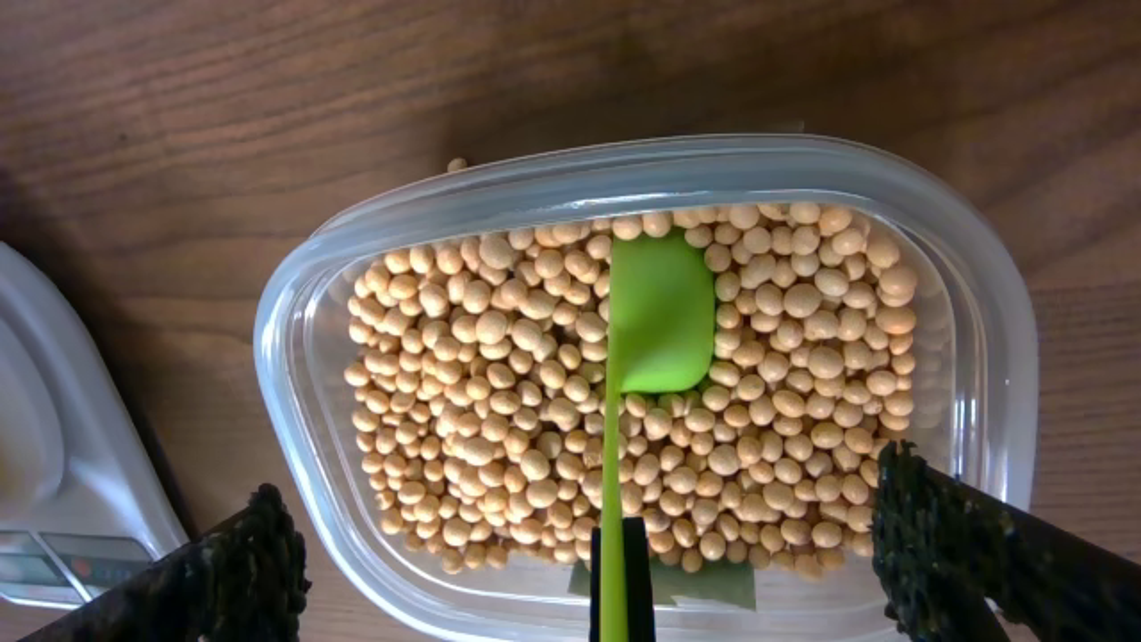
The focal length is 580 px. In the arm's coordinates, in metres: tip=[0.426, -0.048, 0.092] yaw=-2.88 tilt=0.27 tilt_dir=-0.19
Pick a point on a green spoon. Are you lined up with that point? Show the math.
Green spoon: pixel (664, 323)
Spot straight below the gripper: (616, 399)
Gap right in the picture ≈ 0.011 m
Gap up in the picture ≈ 0.021 m
Picture right, in the arm's axes = (cos(yaw), sin(yaw)) = (cos(-2.88), sin(-2.88)) = (-0.966, -0.259)
Picture up, in the arm's axes = (-sin(yaw), cos(yaw)) = (0.259, -0.966)
Move = gap right * picture right + gap up * picture up = 0.011 * (-0.966, -0.259) + 0.021 * (0.259, -0.966) = (-0.005, -0.023) m
Target = tip + move = (0.426, -0.048) + (-0.005, -0.023) = (0.421, -0.071) m
Length of the move = sqrt((-0.005)^2 + (-0.023)^2) = 0.024 m
Lined up (within 0.02 m)? 0.024 >= 0.02, so no
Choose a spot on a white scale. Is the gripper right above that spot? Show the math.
White scale: pixel (90, 523)
Spot straight below the gripper: (616, 399)
Gap right in the picture ≈ -0.254 m
Gap up in the picture ≈ -0.112 m
Picture right, in the arm's axes = (cos(yaw), sin(yaw)) = (cos(-2.88), sin(-2.88)) = (-0.966, -0.259)
Picture up, in the arm's axes = (-sin(yaw), cos(yaw)) = (0.259, -0.966)
Move = gap right * picture right + gap up * picture up = -0.254 * (-0.966, -0.259) + (-0.112) * (0.259, -0.966) = (0.216, 0.174) m
Target = tip + move = (0.426, -0.048) + (0.216, 0.174) = (0.642, 0.126) m
Length of the move = sqrt(0.216^2 + 0.174^2) = 0.277 m
Lined up (within 0.02 m)? 0.277 >= 0.02, so no
